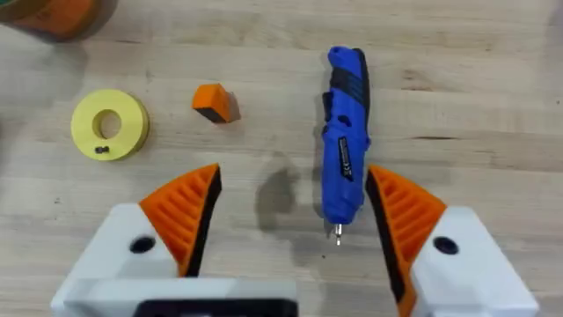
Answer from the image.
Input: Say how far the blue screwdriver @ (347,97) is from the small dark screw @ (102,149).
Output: 292 mm
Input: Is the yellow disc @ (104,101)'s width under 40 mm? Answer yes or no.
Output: no
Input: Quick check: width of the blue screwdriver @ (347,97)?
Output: 50 mm
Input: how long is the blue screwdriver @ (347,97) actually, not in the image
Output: 199 mm
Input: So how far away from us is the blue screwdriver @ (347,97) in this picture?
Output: 361 mm
